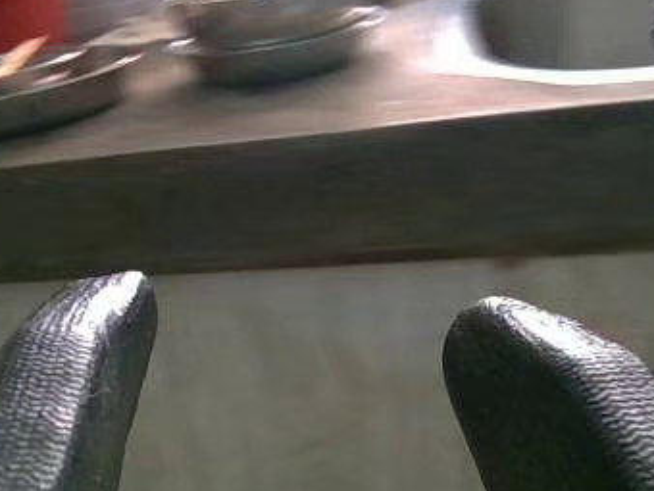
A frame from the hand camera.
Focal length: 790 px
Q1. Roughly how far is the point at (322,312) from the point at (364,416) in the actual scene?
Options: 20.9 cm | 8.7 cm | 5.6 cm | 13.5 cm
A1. 8.7 cm

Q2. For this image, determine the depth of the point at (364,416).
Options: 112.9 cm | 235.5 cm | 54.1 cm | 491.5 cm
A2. 54.1 cm

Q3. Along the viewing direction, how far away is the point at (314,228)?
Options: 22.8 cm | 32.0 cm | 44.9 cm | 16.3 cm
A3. 44.9 cm

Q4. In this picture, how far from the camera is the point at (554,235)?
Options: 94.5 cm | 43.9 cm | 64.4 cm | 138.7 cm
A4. 43.9 cm

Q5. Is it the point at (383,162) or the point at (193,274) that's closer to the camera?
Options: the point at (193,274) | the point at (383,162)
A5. the point at (383,162)

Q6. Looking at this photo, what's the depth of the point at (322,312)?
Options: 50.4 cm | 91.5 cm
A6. 50.4 cm

